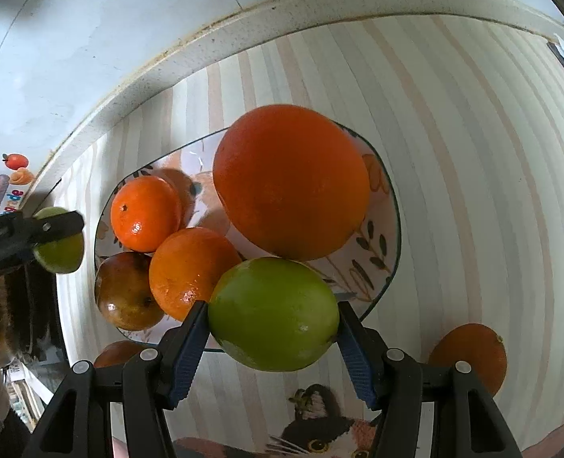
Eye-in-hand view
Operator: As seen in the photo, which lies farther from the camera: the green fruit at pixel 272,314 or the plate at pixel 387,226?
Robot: It would be the plate.
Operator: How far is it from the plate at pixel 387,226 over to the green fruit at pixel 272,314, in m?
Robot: About 0.084 metres.
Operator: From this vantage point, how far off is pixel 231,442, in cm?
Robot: 16.4 centimetres.
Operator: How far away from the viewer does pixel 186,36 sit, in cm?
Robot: 19.3 centimetres.
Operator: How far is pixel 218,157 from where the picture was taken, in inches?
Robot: 4.6 inches or so.
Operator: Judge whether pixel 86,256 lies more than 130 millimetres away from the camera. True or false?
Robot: true
